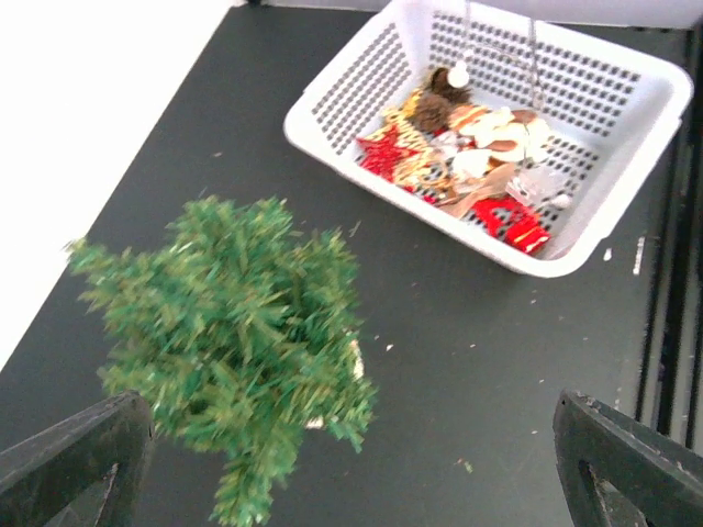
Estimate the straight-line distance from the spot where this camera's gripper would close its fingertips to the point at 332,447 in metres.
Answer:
0.38

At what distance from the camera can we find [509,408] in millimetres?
419

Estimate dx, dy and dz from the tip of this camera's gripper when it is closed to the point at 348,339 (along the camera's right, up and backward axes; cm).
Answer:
(-0.3, -1.0, -16.0)

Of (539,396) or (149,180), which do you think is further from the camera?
(149,180)

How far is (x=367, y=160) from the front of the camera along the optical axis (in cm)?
55.4

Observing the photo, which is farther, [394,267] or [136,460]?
[394,267]

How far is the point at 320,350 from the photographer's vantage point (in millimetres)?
249

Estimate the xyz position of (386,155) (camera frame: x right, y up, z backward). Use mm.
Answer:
(42, 142, -548)

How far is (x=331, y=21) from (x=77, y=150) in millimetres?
437

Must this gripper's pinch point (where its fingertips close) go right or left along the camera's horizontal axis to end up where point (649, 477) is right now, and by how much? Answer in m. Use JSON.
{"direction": "right", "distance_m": 0.044}

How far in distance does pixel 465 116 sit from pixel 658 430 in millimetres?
396

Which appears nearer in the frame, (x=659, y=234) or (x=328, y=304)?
(x=328, y=304)

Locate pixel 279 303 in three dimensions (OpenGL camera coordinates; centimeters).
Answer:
(-4.3, -2.2, -25.4)

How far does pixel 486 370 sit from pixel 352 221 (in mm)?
236

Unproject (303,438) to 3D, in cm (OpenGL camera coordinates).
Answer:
(-5.1, -17.9, -44.8)

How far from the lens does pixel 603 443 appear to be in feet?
0.25

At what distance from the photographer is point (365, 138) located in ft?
1.86

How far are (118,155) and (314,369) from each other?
1.872 ft

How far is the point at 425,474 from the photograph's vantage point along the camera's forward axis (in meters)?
0.41

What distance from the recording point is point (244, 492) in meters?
0.30

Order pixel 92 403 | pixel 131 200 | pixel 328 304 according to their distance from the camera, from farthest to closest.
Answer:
1. pixel 131 200
2. pixel 92 403
3. pixel 328 304

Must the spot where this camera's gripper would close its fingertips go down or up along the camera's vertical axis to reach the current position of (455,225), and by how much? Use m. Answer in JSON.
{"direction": "up", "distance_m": 0.071}

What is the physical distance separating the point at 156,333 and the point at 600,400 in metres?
0.39

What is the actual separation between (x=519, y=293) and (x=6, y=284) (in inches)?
24.60

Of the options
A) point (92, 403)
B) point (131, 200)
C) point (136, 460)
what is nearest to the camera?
point (136, 460)

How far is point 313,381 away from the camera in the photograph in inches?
9.14

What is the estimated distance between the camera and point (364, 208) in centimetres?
54.5
